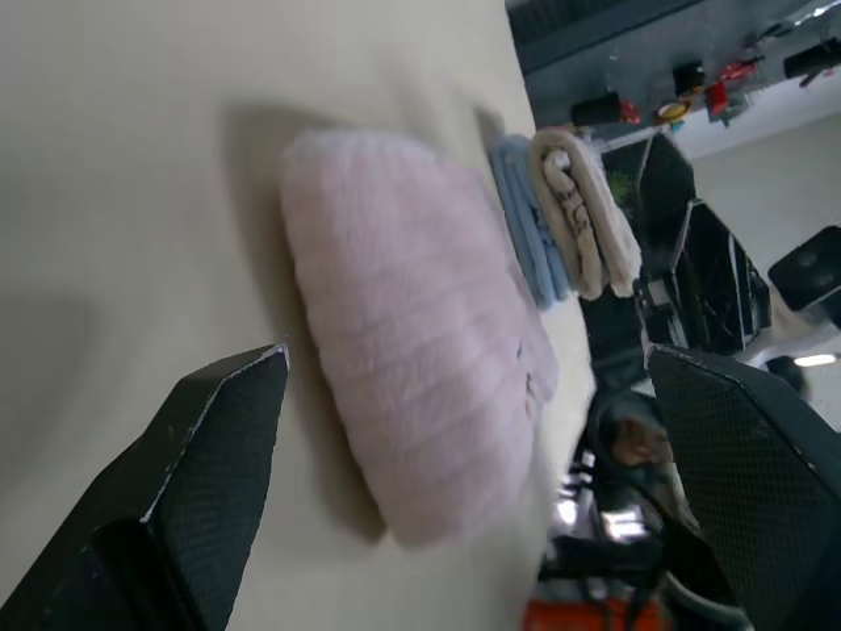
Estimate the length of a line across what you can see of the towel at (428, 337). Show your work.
Actual size ≈ 13.0 cm
Edge pixels: (353, 130), (495, 518)
Size in pixels = √((495 − 353)² + (518 − 130)²) = 413 px
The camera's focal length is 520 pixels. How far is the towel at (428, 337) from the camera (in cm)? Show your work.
Distance from the camera = focal length × actual size ÷ size in pixels = 520 × 13.0 ÷ 413 = 16.4 cm
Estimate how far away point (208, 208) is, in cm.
12.9
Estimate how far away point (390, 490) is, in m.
0.159
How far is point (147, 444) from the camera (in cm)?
6.5
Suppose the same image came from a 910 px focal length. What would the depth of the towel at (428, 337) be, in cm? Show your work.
Distance from the camera = focal length × actual size ÷ size in pixels = 910 × 13.0 ÷ 413 = 28.6 cm
